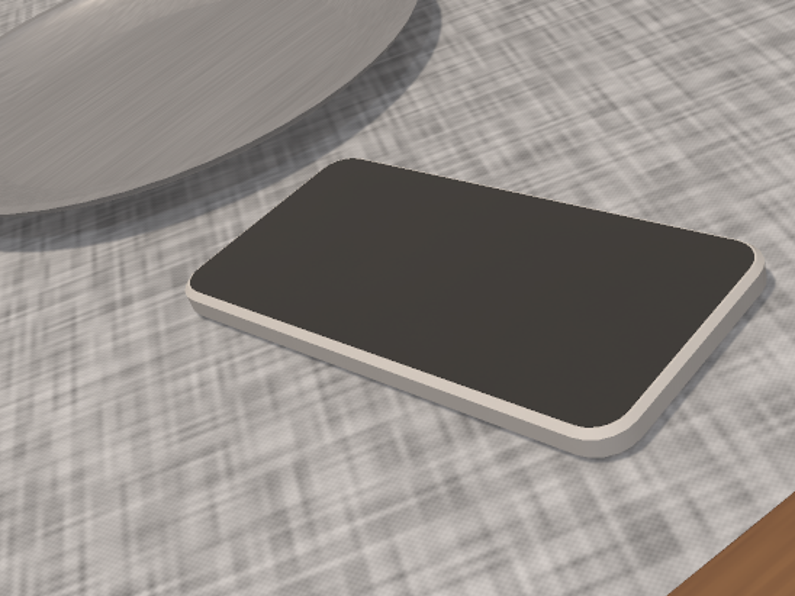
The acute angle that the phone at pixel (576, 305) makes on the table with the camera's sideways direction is 42 deg.
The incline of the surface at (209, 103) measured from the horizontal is 0 deg.
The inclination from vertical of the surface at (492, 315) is 90 deg.
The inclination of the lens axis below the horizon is 34 deg.
